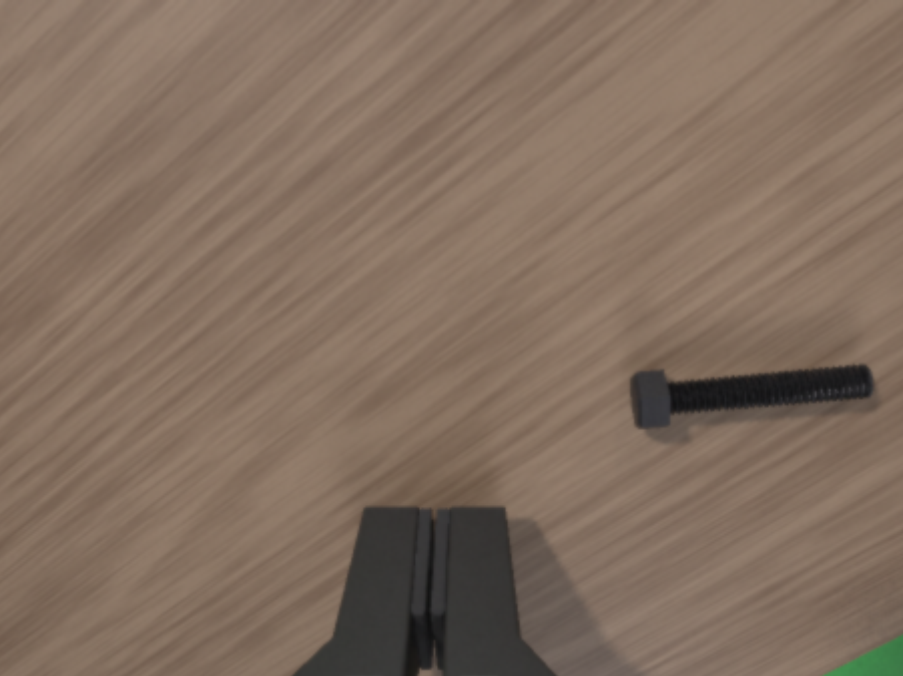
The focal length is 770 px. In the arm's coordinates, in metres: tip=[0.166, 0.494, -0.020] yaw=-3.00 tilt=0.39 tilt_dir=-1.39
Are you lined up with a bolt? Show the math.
Bolt: pixel (743, 392)
Going straight down, the gripper lands at: (439, 521)
Gap right in the image ≈ 0.052 m
Gap up in the image ≈ 0.030 m
Image right, in the arm's axes = (cos(yaw), sin(yaw)) = (cos(-3.00), sin(-3.00)) = (-0.990, -0.141)
Image up, in the arm's axes = (-sin(yaw), cos(yaw)) = (0.141, -0.990)
Move = gap right × image right + gap up × image up = 0.052 × (-0.990, -0.141) + 0.030 × (0.141, -0.990) = (-0.047, -0.037) m
Target = tip + move = (0.166, 0.494) + (-0.047, -0.037) = (0.119, 0.457) m
Length of the move = √((-0.047)² + (-0.037)²) = 0.060 m
Lined up (within 0.02 m)? 0.060 ≥ 0.02, so no
